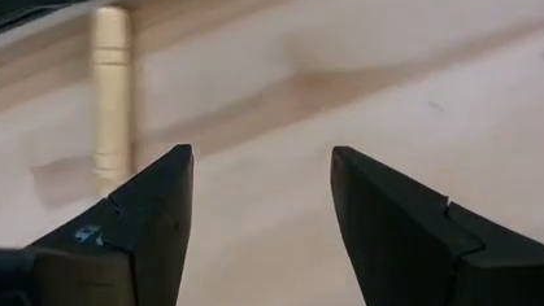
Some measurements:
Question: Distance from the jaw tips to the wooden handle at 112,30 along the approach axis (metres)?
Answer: About 0.103 metres.

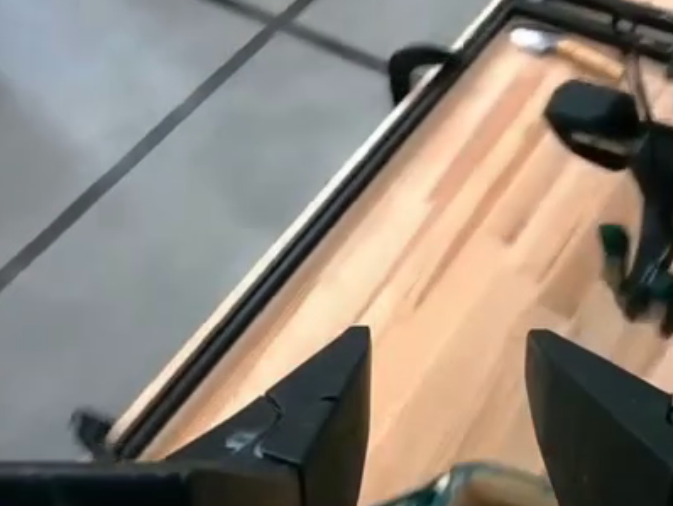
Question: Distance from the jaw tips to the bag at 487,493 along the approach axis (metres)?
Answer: About 0.217 metres.

